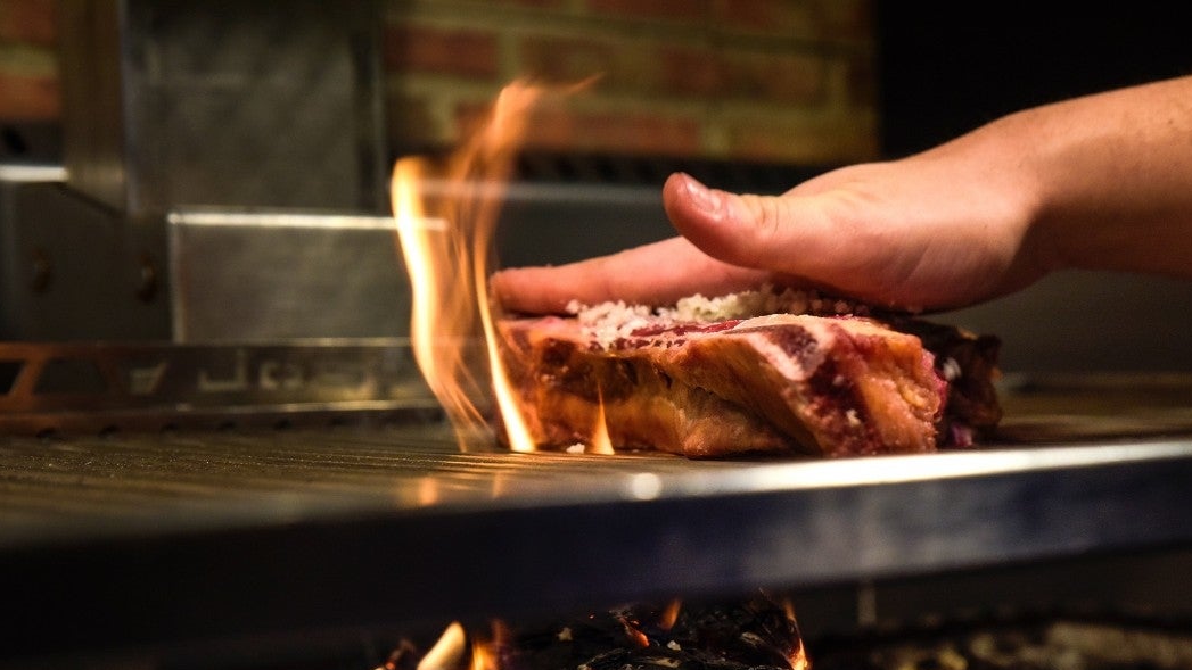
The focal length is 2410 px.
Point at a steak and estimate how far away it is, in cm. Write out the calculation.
Position in the image: (754, 382)
Edge pixels: (509, 373), (994, 390)
Span in pixels = sqrt((994 - 509)^2 + (390 - 373)^2) = 485 px
True span: about 15.5 cm
Distance = focal length * true span / span in pixels = 2410 * 15.5 / 485 = 77.0 cm
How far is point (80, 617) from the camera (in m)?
0.55
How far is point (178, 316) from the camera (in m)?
1.07
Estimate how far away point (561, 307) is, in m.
0.92
